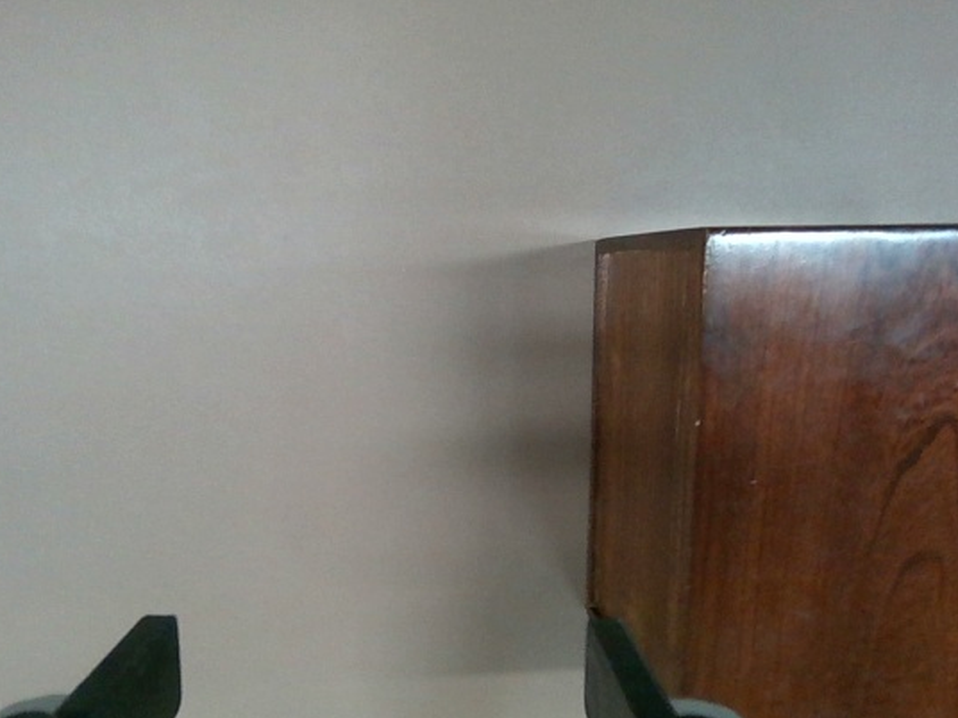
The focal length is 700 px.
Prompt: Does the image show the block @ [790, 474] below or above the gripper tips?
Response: Above.

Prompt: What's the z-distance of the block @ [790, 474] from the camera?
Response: 16.5 inches.

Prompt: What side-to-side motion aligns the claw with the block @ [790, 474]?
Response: Right by 9.1 inches.

